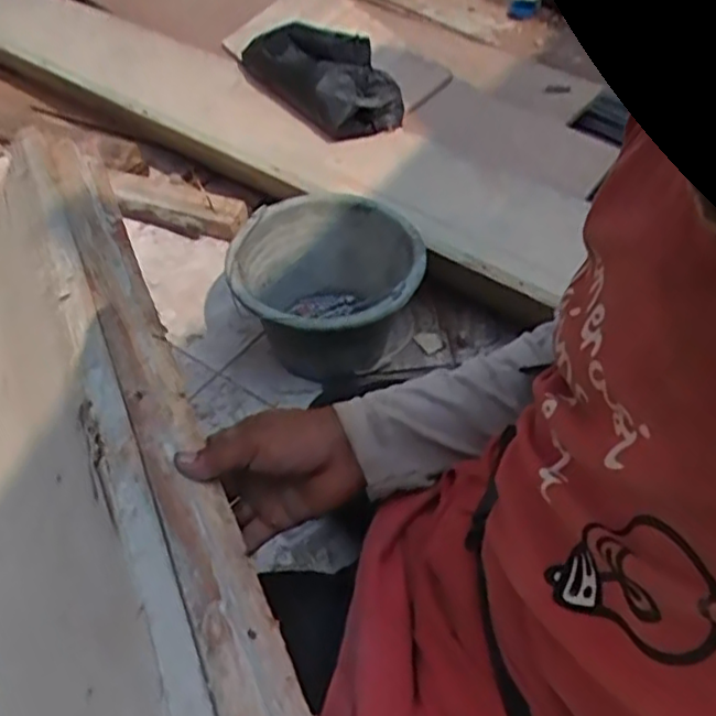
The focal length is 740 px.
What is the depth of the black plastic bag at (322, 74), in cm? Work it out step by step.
Opposite edges: (272, 29), (399, 127)
Real size ≈ 27.4 cm
Size in pixels = √((399 − 272)² + (127 − 29)²) = 160 px
Depth = focal length × real size / size in pixels = 740 × 27.4 / 160 = 126.7 cm
